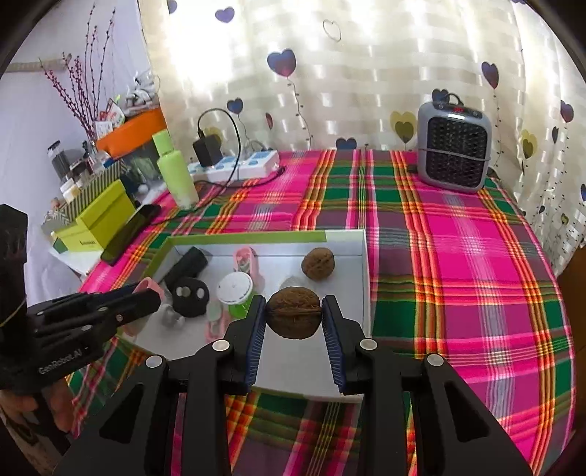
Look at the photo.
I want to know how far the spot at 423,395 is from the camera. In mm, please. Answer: 55
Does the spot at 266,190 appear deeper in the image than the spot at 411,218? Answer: yep
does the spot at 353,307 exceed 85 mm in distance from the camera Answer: yep
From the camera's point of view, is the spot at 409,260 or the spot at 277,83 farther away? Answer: spot at 277,83
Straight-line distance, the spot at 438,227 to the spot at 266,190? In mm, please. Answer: 265
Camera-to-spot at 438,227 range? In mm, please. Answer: 230
